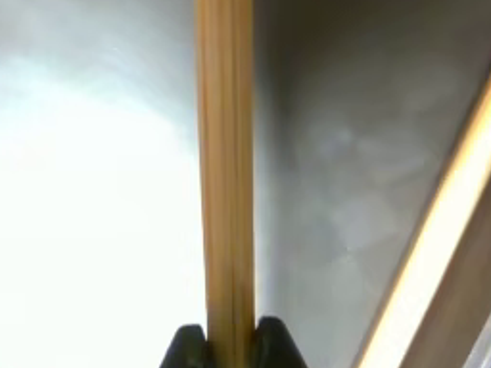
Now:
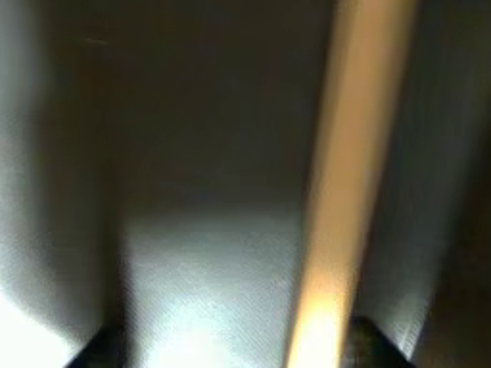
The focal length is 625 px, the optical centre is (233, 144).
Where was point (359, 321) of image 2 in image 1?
on the gripper
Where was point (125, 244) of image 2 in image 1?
[259, 215]
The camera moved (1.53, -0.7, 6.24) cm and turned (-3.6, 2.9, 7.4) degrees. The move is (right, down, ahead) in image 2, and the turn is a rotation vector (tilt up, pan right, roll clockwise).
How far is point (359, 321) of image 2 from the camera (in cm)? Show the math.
Match in image 1: it moves with the camera, so can't triangulate
Estimated depth ≈ 8.9 cm
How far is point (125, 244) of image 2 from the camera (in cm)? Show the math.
Match in image 1: (259, 215)
Lens distortion: small
Corrected for the turn = (259, 215) rotated by (3.6, -2.9, -7.4) degrees = (234, 174)
Parallax in x = 234 − 125 = 109 px
Pixels from centre = 234 − 233 = 1 px
Depth = (focal length × move right − pixels from centre × move ahead) / parallax = (625 × 1.53 − 1 × 6.24) / 109 = (956.25 − 6.24) / 109 = 950.01 / 109 = 8.7 cm
